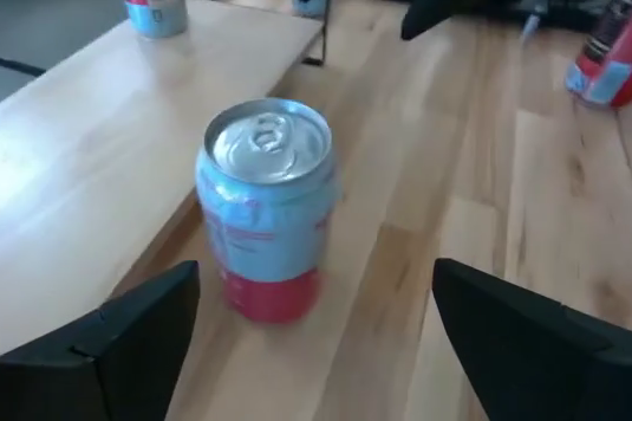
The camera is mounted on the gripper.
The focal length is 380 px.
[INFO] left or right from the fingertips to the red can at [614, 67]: right
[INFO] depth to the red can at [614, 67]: 34.1 cm
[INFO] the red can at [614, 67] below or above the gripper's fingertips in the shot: above
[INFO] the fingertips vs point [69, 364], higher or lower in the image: higher
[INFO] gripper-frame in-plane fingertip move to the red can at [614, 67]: right by 28.5 cm, up by 6.1 cm
